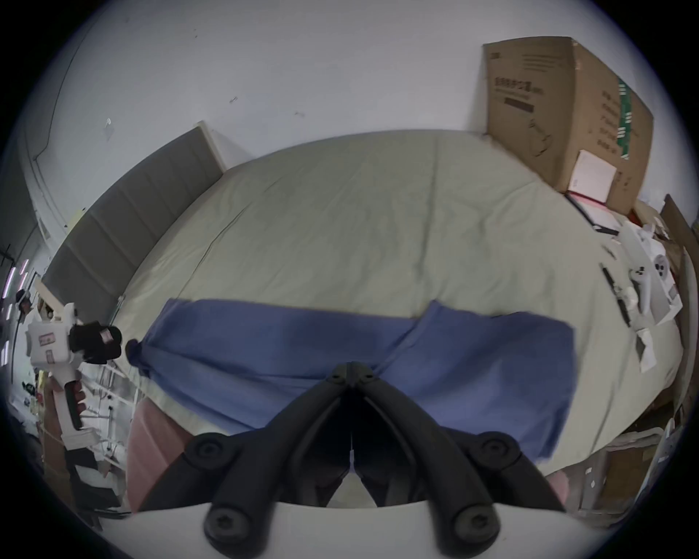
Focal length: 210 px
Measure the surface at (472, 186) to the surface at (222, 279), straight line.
57.9 cm
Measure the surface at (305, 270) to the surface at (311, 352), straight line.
13.9 cm
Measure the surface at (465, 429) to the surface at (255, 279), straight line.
36.0 cm
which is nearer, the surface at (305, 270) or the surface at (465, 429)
the surface at (465, 429)
